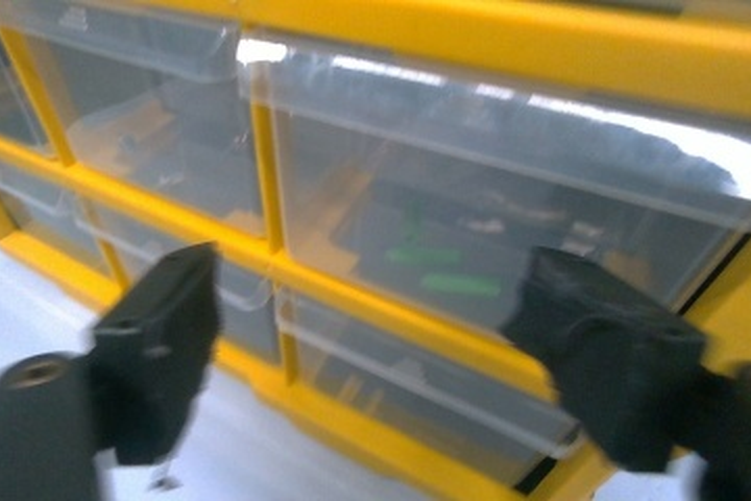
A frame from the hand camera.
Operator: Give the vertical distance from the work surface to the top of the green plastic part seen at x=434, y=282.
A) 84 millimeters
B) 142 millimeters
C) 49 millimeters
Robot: B) 142 millimeters
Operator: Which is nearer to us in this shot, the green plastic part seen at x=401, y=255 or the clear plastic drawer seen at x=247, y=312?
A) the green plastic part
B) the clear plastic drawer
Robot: A) the green plastic part
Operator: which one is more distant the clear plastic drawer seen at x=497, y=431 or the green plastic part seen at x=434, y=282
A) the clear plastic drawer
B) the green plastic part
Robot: A) the clear plastic drawer
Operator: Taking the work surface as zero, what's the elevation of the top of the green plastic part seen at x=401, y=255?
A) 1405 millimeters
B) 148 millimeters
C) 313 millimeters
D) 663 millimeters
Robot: B) 148 millimeters
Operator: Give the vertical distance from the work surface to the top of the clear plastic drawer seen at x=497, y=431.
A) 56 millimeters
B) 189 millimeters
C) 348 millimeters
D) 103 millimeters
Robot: D) 103 millimeters
